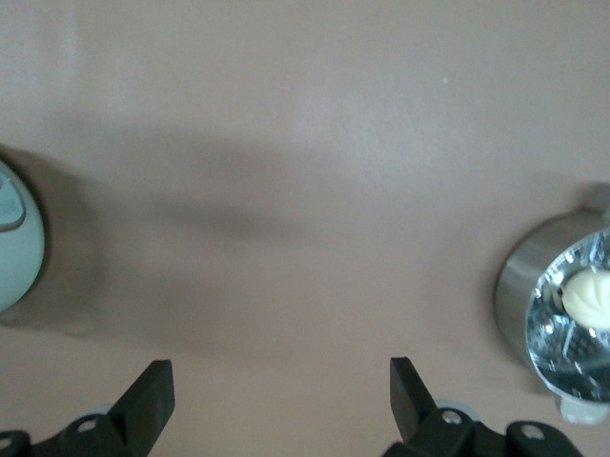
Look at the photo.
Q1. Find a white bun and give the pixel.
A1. (x=591, y=295)

